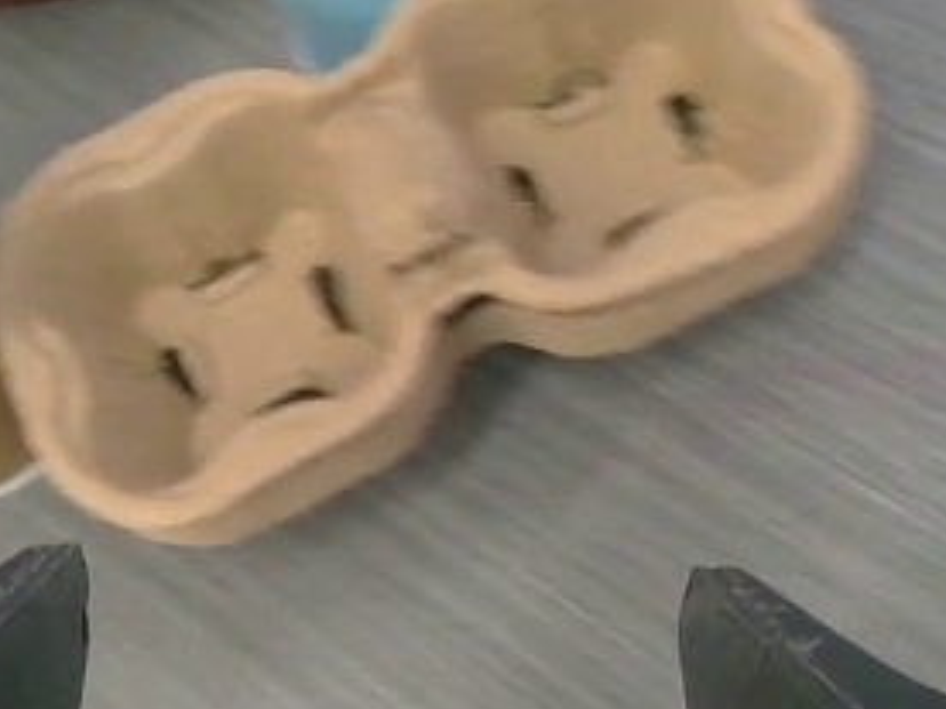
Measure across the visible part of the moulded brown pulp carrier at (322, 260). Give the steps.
Actual size: about 20.8 cm
Opposite edges: (17, 407), (814, 25)
Apparent size = sqrt((814 - 17)^2 + (407 - 25)^2) = 884 px
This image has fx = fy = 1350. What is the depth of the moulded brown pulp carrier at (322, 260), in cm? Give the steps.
Depth = focal length * actual size / apparent size = 1350 * 20.8 / 884 = 31.8 cm
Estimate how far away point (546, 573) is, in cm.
35.1
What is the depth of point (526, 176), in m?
0.356
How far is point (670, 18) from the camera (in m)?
0.346
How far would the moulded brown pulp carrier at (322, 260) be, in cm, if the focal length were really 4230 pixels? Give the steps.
Depth = focal length * actual size / apparent size = 4230 * 20.8 / 884 = 99.5 cm
